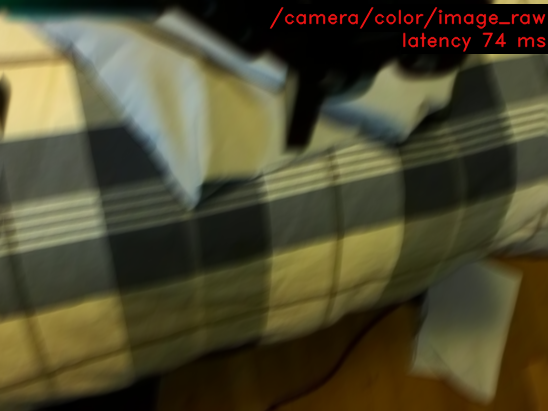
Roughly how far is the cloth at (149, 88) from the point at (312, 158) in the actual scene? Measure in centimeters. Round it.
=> about 18 cm
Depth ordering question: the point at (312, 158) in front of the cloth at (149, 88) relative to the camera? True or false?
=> false
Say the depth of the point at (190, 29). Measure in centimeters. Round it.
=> about 48 cm
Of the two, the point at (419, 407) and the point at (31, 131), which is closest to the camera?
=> the point at (31, 131)
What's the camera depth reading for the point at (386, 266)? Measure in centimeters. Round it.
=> about 61 cm
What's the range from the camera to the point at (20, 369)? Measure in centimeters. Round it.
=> about 47 cm
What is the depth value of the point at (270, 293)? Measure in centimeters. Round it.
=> about 55 cm
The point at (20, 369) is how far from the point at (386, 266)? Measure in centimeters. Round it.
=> about 40 cm
